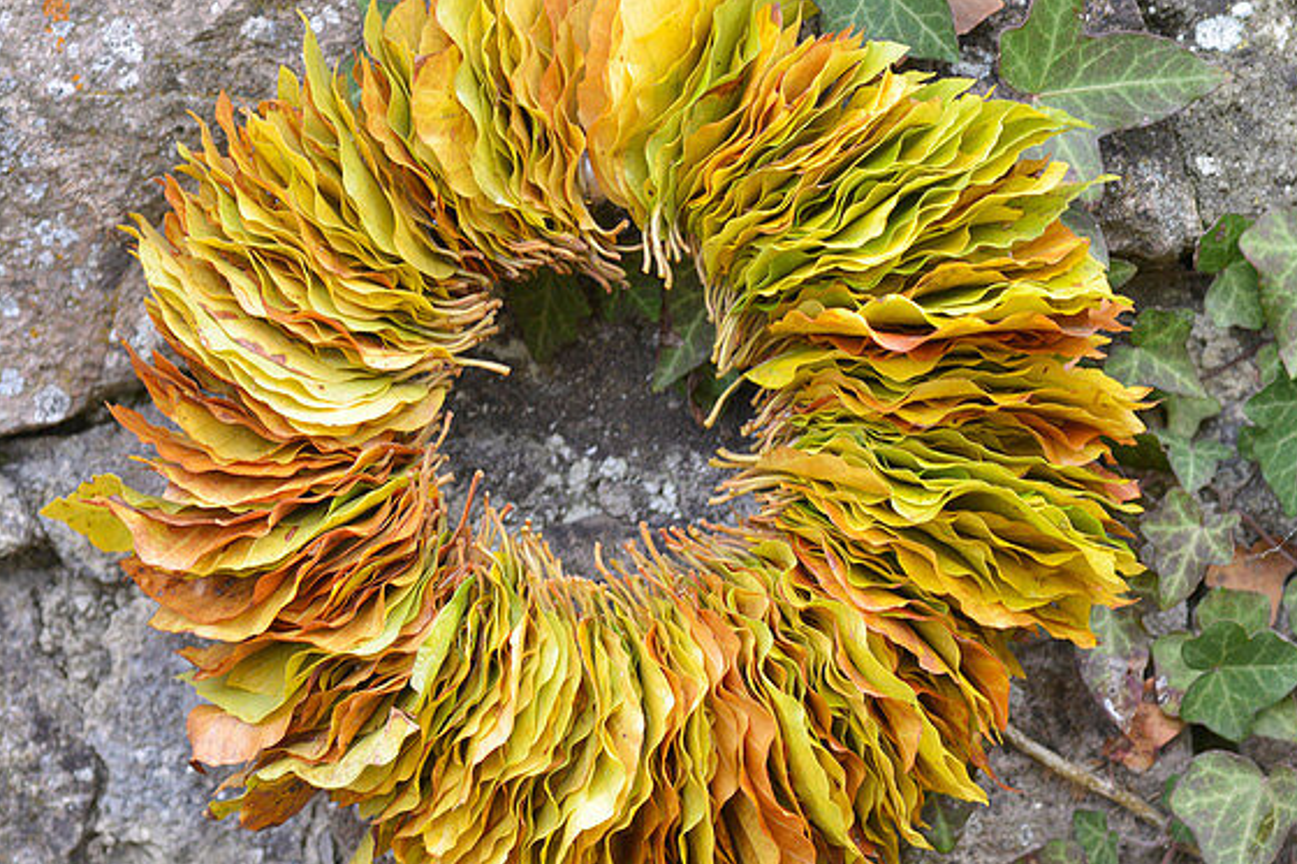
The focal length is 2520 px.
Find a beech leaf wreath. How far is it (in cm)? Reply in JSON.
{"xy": [689, 628], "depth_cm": 54.0}
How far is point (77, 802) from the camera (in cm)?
62.5
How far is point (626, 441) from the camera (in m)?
0.61
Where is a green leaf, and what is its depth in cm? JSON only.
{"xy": [1096, 66], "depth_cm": 59.1}
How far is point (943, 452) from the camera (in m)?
0.54
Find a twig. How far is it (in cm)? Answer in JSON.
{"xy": [1085, 779], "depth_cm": 61.7}
